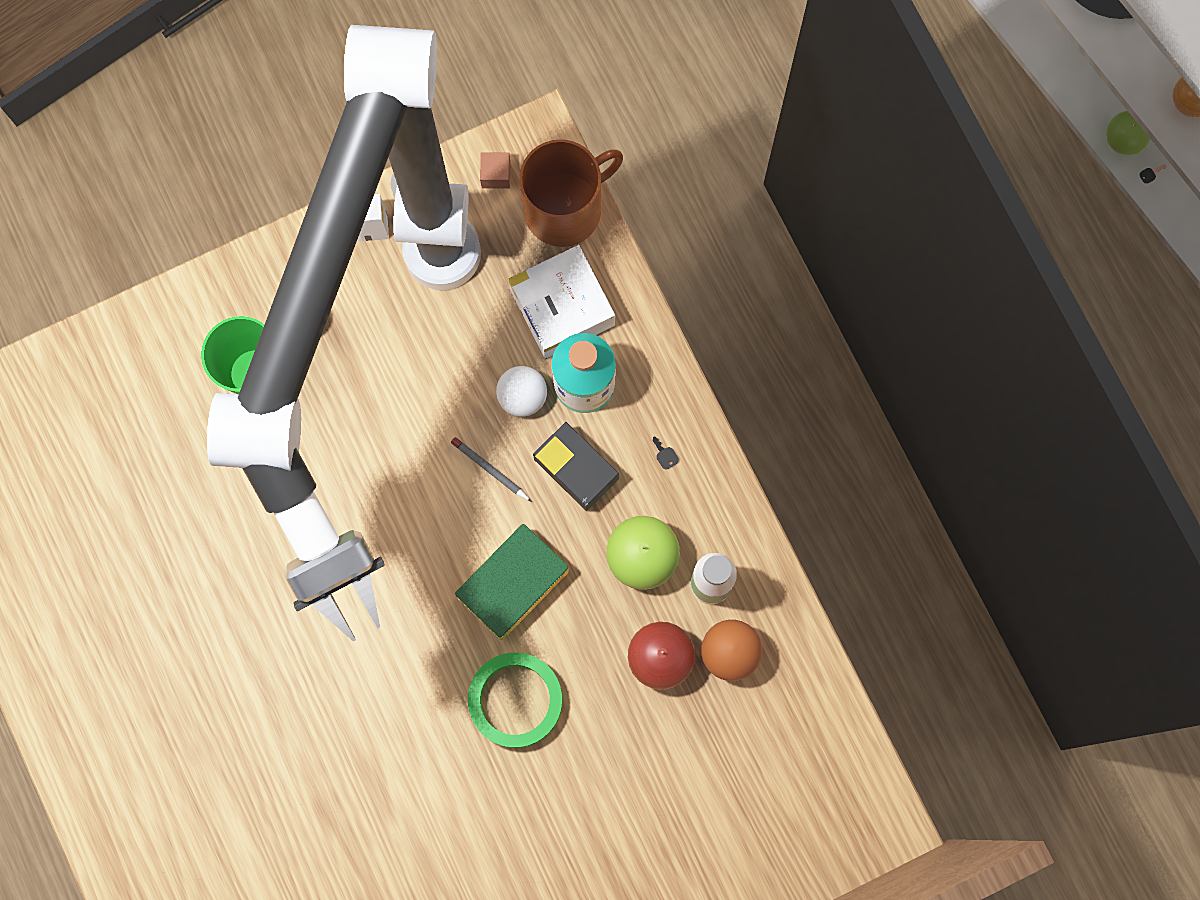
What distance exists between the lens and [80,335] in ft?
7.72

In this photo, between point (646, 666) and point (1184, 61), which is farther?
point (1184, 61)

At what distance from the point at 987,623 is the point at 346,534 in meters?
1.50

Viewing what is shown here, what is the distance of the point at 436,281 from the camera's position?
2.33 meters

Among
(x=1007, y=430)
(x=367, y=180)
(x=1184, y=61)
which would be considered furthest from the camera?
(x=1184, y=61)

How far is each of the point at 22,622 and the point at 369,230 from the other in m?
0.58

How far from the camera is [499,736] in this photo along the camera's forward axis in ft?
7.37

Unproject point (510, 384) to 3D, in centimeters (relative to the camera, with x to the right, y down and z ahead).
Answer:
(-9.9, -7.2, 228.7)

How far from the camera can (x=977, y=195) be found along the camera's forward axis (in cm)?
227.1

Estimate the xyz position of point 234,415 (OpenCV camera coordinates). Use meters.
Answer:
(-0.324, -0.031, 1.834)

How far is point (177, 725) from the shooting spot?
227.4 centimetres

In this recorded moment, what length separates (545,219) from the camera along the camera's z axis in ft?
7.47

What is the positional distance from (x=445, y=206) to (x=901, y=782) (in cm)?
79.5

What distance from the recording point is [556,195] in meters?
2.38

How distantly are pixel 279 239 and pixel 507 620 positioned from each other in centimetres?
51.8

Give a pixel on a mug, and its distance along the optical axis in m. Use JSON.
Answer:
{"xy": [564, 190], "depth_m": 2.379}

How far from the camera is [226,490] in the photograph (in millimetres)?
2321

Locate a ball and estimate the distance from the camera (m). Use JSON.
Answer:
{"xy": [731, 650], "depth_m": 2.220}

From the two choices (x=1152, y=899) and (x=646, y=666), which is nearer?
(x=646, y=666)
